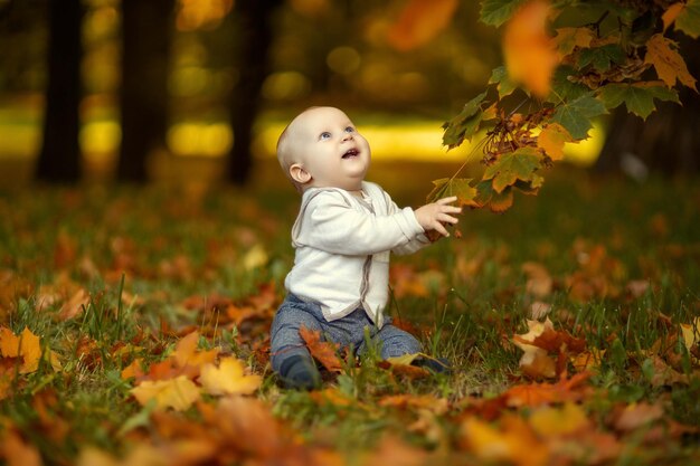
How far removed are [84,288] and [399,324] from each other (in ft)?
4.72

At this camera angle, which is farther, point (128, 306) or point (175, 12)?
point (175, 12)

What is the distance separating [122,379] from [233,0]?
8776 mm

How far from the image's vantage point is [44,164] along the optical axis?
9352 millimetres

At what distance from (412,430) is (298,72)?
10.3 meters

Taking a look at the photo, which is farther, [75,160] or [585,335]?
[75,160]

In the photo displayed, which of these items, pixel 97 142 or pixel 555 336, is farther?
pixel 97 142

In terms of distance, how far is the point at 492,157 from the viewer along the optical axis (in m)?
2.38

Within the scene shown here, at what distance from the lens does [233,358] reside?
7.00 ft

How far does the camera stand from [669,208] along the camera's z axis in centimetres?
549

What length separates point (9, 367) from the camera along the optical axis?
2248 mm

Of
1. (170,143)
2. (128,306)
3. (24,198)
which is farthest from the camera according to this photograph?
(170,143)

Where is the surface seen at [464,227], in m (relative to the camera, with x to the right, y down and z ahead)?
(0.84, -0.04, 5.82)

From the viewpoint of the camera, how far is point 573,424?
1.66 meters

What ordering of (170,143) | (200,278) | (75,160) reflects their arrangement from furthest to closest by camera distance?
1. (170,143)
2. (75,160)
3. (200,278)

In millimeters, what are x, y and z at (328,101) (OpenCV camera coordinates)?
(-330, -1997, 12000)

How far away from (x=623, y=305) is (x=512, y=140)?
1.04m

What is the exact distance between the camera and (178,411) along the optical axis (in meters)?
2.00

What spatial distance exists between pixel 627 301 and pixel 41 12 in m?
8.76

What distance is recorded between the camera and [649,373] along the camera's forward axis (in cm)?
209

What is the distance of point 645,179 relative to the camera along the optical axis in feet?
24.4

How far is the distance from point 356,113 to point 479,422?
15108 mm

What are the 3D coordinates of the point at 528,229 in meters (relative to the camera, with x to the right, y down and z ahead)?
(1.20, -0.02, 5.34)
